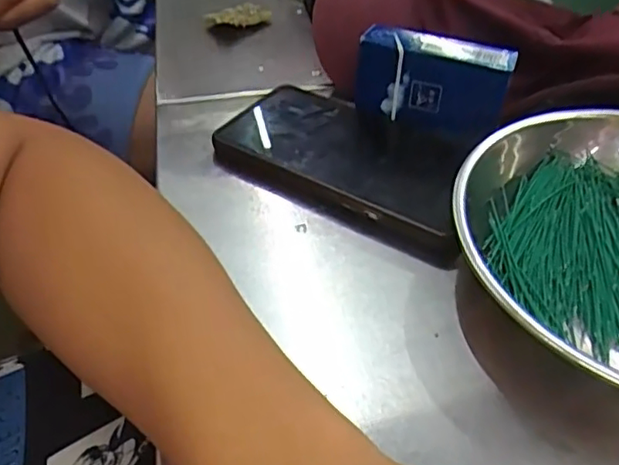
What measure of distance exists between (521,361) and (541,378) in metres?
0.012

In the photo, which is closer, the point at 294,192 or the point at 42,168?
the point at 42,168

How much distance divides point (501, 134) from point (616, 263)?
0.296 ft

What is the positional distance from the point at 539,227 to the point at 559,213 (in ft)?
0.056

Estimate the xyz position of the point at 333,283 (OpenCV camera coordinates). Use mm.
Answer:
(12, 25, 301)

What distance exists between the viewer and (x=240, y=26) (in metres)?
0.489

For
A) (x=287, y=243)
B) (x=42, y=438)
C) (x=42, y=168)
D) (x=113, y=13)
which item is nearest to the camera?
(x=42, y=168)

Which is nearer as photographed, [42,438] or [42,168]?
[42,168]

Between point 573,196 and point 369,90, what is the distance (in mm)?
138

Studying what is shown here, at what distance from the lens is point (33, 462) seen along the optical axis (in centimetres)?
35.0

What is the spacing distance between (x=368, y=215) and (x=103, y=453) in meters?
0.205

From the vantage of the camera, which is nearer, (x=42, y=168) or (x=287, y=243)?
(x=42, y=168)

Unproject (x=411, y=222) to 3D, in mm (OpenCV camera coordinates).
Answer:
(53, -5, 316)

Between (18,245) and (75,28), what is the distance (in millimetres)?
564

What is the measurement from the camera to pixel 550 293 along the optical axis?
287 millimetres

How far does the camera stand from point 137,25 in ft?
2.945

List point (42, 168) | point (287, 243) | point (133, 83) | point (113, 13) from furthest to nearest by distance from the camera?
point (113, 13) → point (133, 83) → point (287, 243) → point (42, 168)

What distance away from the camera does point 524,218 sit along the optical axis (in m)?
0.319

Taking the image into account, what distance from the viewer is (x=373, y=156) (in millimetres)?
351

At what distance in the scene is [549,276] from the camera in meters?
0.294

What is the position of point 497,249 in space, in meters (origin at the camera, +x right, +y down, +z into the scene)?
(0.093, 0.009, 0.304)

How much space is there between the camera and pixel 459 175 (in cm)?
30.9

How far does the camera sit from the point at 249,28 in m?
0.498
